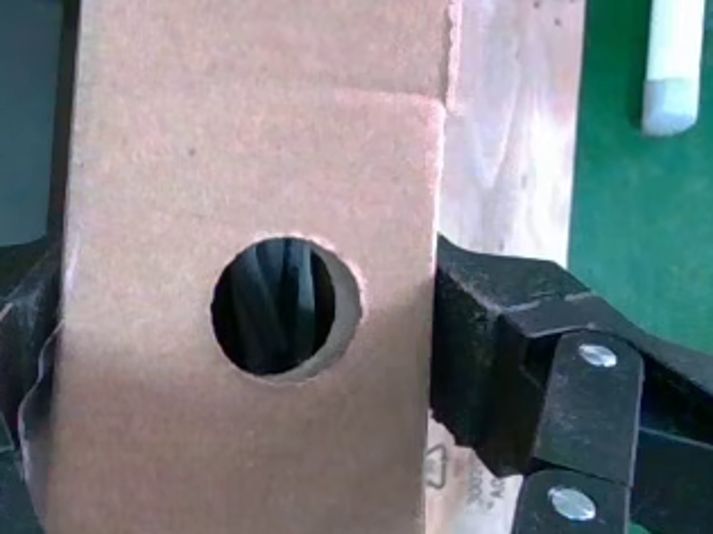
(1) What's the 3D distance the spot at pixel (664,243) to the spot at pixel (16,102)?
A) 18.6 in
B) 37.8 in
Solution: B
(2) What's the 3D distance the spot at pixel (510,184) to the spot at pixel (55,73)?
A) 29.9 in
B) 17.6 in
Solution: A
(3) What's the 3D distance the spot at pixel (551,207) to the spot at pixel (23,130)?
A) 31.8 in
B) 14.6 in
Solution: A
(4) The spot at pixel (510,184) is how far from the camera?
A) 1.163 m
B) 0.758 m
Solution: A
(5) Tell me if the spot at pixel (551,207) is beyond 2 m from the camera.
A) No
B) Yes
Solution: A
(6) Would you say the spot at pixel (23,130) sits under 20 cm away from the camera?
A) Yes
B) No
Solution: B
